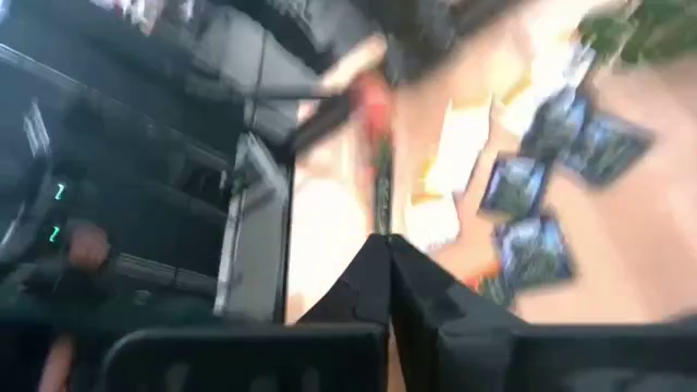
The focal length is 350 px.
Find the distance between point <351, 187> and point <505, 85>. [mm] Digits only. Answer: 282
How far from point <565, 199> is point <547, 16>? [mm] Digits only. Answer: 267
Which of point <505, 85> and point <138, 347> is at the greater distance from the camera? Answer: point <505, 85>
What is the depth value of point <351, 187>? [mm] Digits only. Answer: 608
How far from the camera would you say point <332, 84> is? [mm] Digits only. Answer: 802
